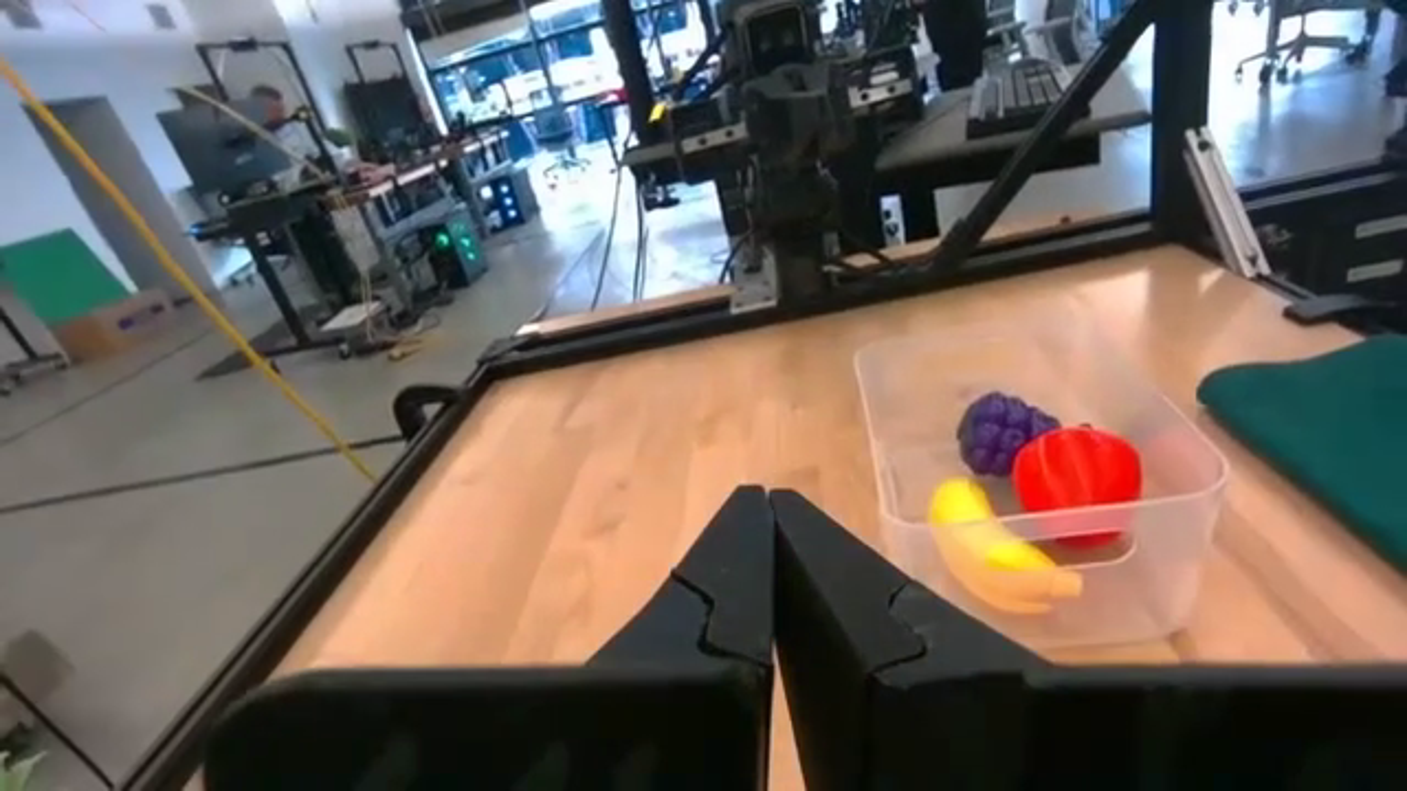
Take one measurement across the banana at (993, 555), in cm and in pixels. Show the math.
Actual size ≈ 8.0 cm
Edges: (932, 501), (1050, 606)
Apparent size = √((1050 − 932)² + (606 − 501)²) = 158 px
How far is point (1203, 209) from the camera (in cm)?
63.3
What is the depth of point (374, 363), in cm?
395.4
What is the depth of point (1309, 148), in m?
3.017
